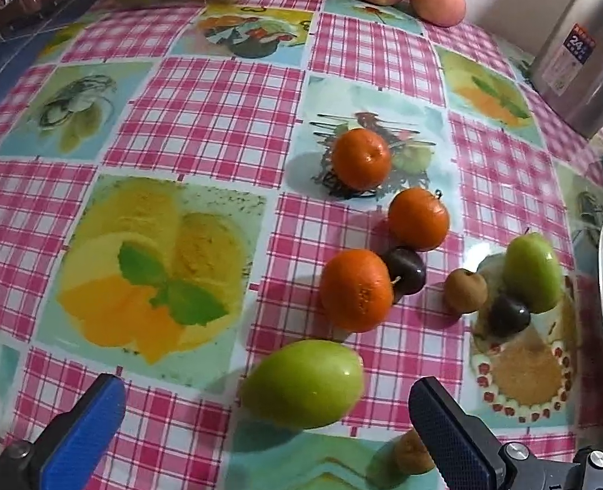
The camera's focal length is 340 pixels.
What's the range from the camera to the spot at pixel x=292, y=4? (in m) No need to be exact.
0.31 m.

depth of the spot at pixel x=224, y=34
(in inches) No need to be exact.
10 in.

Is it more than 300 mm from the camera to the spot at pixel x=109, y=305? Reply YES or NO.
NO.

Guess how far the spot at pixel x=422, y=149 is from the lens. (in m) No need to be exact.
0.23 m.

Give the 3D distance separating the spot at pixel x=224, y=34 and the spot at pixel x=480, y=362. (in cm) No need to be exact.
32 cm.

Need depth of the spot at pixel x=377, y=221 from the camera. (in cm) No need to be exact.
20 cm.

